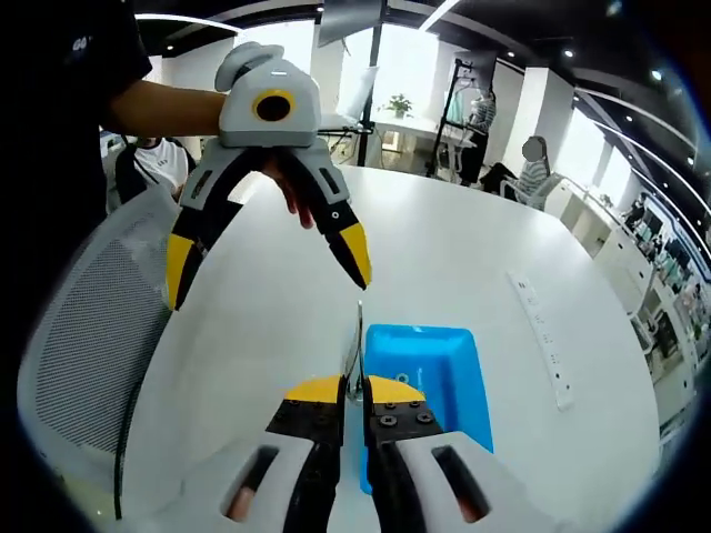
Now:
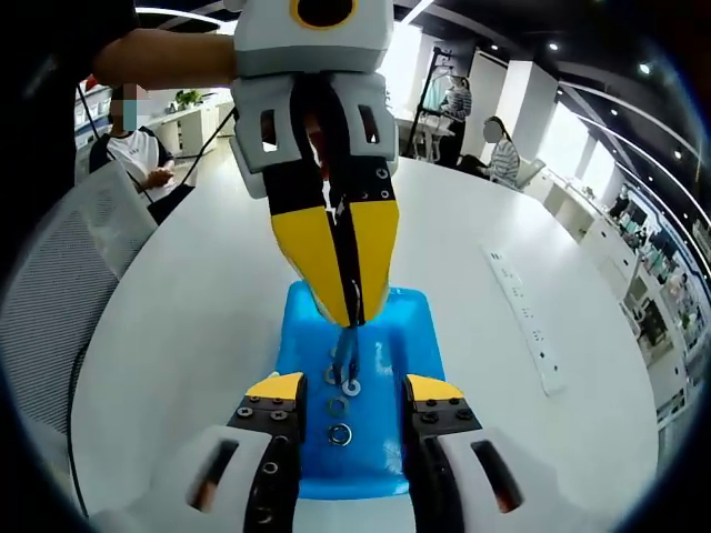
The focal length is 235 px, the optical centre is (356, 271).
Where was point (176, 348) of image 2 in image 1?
[249, 379]
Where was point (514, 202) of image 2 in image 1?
[534, 222]
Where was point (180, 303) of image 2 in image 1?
[247, 336]
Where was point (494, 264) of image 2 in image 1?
[521, 293]
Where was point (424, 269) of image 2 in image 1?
[463, 301]
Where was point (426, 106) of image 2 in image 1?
[449, 118]
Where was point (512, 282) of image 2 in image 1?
[536, 310]
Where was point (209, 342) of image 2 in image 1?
[283, 374]
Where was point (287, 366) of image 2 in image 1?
hidden
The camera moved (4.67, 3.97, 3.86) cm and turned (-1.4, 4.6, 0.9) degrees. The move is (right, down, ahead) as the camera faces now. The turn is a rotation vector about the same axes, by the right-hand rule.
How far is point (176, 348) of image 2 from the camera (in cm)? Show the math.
Same point in image 1: (249, 379)
Lens distortion: too large to triangulate
Estimated depth ~ 17.3 cm
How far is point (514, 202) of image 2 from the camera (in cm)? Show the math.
Same point in image 1: (534, 222)
Lens distortion: too large to triangulate
Estimated depth ~ 64.6 cm
